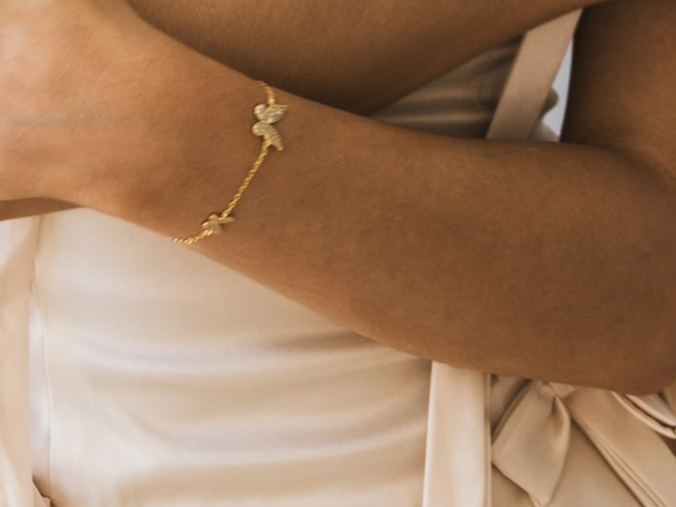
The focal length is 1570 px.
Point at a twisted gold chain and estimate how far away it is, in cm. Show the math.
Position in the image: (269, 142)
Opposite edges: (197, 242), (279, 105)
Apparent size = √((279 − 197)² + (242 − 105)²) = 160 px
Real size ≈ 5.4 cm
Distance from the camera = focal length × real size ÷ apparent size = 1570 × 5.4 ÷ 160 = 53.0 cm
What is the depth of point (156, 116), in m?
0.501
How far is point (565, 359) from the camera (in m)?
0.592
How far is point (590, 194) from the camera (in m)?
0.594
